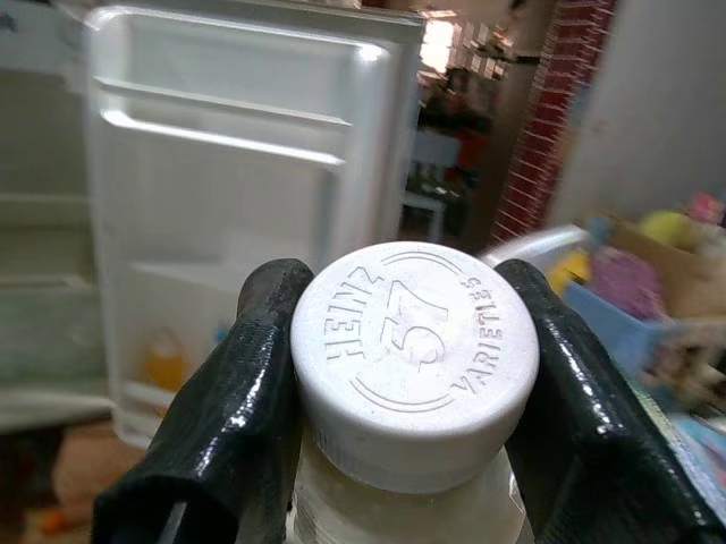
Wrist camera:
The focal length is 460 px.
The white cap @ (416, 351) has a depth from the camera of 7cm.
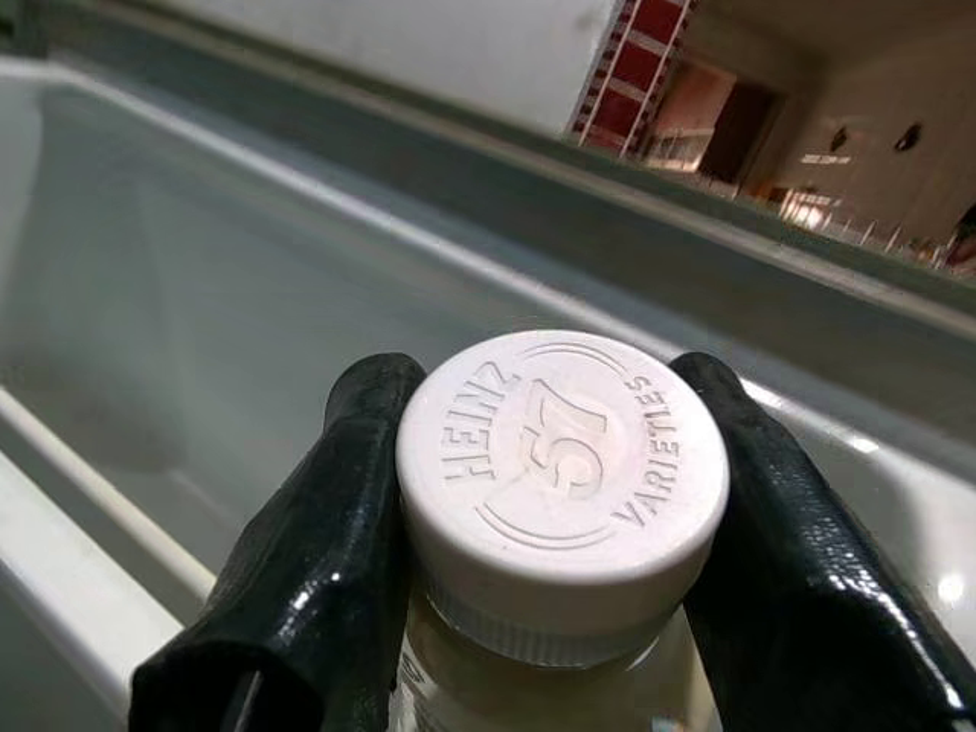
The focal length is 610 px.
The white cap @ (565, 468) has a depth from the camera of 7cm.
